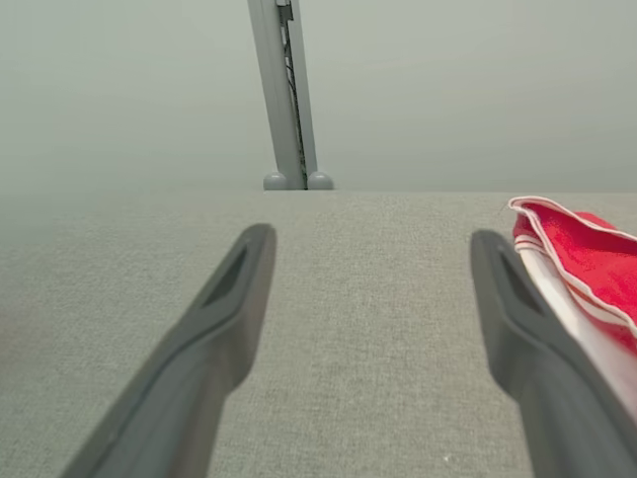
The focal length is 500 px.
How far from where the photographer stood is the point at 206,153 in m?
0.762

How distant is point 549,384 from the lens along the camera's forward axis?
0.071 meters

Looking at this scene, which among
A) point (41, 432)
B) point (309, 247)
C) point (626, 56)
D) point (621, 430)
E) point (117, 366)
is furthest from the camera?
point (626, 56)

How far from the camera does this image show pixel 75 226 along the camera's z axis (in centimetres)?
45.8

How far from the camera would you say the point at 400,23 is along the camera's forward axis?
0.602 metres

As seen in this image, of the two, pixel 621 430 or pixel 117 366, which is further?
pixel 117 366

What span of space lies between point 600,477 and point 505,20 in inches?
24.46

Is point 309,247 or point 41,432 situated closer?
point 41,432

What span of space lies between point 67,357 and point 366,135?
0.496m

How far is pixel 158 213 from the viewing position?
18.12 inches

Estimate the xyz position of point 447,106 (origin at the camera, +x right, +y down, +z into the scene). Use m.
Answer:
(0.173, -0.179, 0.648)

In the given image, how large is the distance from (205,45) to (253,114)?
0.110 m

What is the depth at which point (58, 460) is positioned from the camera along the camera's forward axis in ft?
0.822

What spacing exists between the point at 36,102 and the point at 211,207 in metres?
0.480

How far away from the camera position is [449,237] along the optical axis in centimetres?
36.9

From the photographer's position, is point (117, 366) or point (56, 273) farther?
point (56, 273)

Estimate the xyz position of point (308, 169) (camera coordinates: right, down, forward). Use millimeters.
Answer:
(-15, -107, 757)

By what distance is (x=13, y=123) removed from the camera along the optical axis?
79.8 centimetres

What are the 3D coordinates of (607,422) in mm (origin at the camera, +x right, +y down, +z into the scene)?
(39, 25, 64)

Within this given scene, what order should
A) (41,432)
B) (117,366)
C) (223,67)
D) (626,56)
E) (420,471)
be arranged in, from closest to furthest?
1. (420,471)
2. (41,432)
3. (117,366)
4. (626,56)
5. (223,67)

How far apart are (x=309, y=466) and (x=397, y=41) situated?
1.754 ft

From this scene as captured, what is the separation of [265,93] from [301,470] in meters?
0.562

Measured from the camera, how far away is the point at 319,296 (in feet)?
1.065
